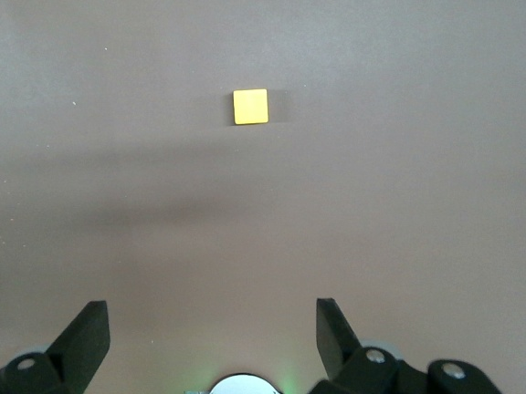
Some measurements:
The yellow block appears at a camera distance of 0.523 metres.
The yellow block is approximately 0.049 metres in width.
